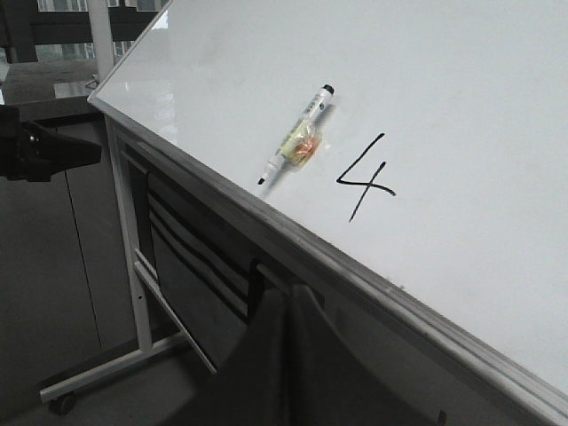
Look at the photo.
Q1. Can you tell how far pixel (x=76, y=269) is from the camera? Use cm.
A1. 113.5 cm

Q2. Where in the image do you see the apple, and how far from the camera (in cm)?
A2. not in frame

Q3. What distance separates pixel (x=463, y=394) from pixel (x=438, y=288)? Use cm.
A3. 7.8 cm

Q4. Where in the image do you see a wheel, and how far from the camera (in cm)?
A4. (x=62, y=402), 124.3 cm

